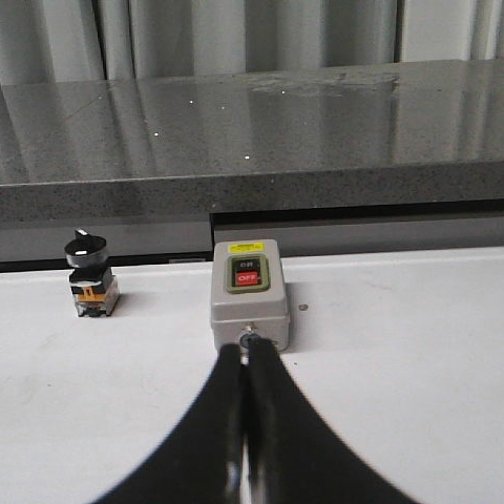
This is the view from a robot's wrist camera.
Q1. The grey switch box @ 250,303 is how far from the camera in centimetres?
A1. 37.4

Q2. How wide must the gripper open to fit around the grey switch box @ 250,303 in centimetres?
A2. 5.6

